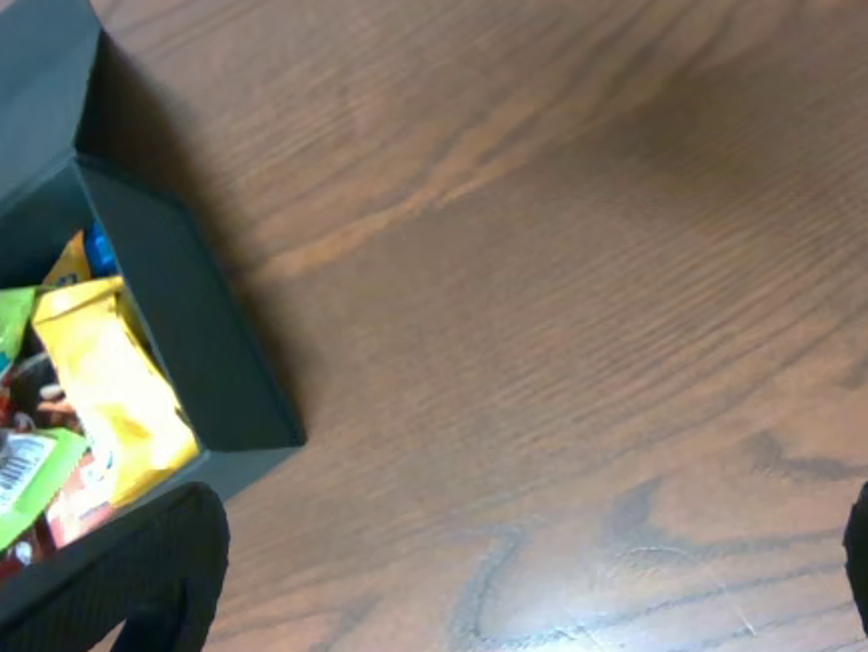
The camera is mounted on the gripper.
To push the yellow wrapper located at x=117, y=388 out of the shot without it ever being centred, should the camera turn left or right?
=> right
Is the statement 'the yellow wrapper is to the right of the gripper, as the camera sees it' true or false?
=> false
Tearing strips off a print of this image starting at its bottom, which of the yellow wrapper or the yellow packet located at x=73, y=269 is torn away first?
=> the yellow wrapper
